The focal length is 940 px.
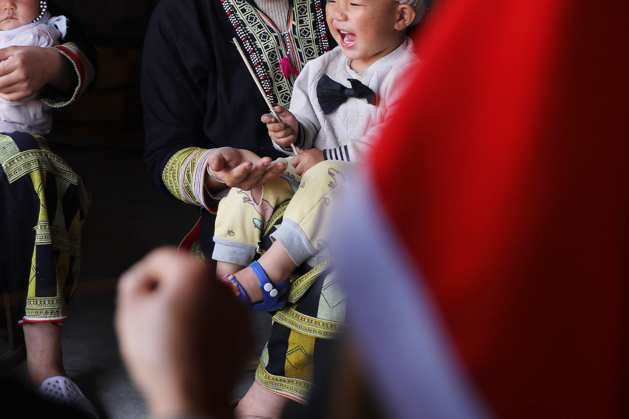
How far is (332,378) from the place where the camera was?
0.58m

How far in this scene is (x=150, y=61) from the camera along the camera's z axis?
2.63m

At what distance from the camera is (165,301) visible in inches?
35.7

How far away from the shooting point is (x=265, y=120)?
2404 millimetres

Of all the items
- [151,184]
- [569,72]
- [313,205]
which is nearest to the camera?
[569,72]

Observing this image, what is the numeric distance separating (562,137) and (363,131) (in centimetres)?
194

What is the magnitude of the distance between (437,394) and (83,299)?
2729mm

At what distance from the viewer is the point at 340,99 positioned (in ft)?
8.09

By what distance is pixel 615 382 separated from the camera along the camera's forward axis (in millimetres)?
540

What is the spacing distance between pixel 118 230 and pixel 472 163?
11.3 ft

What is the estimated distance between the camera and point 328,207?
2222 mm

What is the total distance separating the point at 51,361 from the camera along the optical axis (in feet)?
7.95

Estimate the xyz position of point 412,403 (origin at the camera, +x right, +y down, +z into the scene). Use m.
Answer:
(0.05, 0.10, 0.52)

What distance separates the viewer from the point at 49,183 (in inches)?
92.2

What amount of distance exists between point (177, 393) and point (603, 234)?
0.46 meters

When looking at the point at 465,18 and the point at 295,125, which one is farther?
the point at 295,125

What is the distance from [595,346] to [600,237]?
0.06m

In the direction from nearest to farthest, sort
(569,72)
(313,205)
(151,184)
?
(569,72), (313,205), (151,184)

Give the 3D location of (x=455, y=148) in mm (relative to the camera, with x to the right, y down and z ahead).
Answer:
(75, -34, 529)

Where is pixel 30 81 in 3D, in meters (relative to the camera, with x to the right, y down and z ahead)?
(-0.73, -0.33, 2.37)

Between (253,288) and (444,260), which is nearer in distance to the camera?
(444,260)

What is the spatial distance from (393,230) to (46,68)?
2.05 meters

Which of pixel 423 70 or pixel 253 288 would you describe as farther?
pixel 253 288
